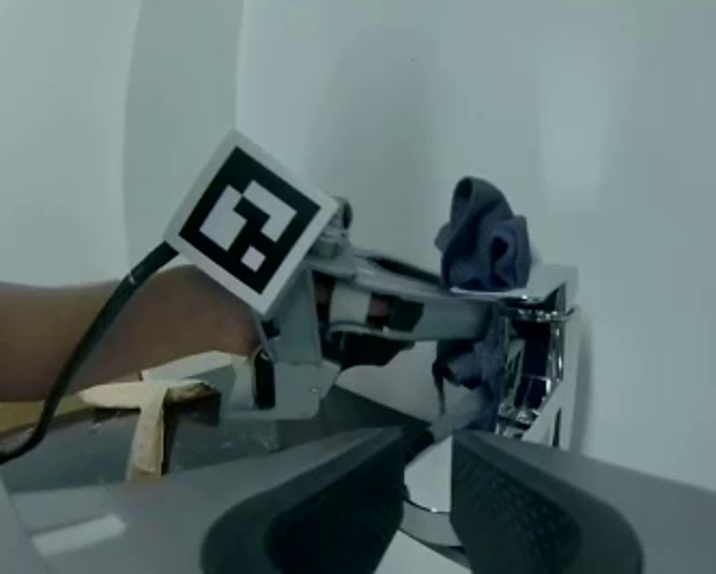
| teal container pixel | Not in view. |
